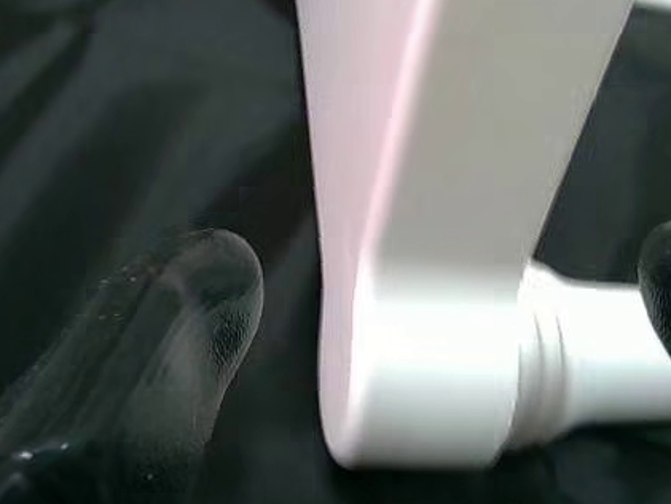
| range the surface at (509, 350) to the surface at (276, 437) | 2 in |
| sensor-to-surface at (137, 238) distance | 8 in |
| range to the surface at (192, 3) | 15 in |
| the surface at (509, 350) distance from lens | 5 in |
| viewer distance to the surface at (305, 377) | 6 in |
